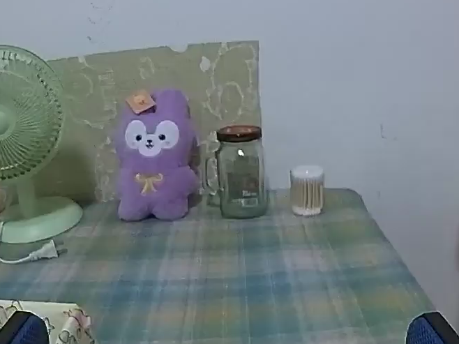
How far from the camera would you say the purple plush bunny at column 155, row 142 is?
I'd estimate 705 mm.
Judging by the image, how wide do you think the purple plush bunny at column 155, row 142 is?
Roughly 123 mm.
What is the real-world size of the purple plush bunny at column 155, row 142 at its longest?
My estimate is 223 mm.
